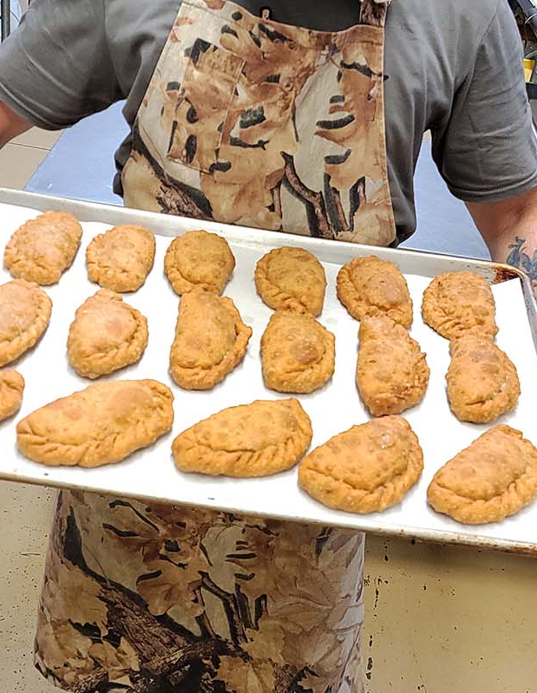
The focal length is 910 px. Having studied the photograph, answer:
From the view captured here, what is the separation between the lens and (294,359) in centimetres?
122

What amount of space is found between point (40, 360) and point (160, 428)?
221mm

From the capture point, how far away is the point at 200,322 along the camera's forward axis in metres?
1.23

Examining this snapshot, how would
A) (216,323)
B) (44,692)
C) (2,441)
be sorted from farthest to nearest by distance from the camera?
(44,692) → (216,323) → (2,441)

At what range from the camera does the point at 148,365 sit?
1234 millimetres

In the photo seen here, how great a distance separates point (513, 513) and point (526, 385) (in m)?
0.26

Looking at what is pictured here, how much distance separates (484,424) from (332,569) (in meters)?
0.32

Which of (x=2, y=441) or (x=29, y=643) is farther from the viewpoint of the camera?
(x=29, y=643)

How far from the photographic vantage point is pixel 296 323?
126cm

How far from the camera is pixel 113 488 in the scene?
3.18 feet

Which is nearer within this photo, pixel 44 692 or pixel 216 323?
pixel 216 323

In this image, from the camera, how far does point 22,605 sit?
7.09 ft

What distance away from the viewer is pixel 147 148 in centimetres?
134

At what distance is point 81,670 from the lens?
149cm

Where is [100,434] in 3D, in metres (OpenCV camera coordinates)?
(-0.19, 0.10, 1.04)

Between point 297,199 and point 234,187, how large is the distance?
0.31ft

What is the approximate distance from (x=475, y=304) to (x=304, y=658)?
59 centimetres

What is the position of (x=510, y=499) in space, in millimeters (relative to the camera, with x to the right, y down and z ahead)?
(277, 175, 1056)

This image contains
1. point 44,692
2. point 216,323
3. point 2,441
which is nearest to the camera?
point 2,441

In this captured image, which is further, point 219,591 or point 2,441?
point 219,591

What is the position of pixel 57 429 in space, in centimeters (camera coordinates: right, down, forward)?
(-24, 9, 103)

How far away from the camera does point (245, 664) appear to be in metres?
1.42

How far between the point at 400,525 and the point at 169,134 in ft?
2.13
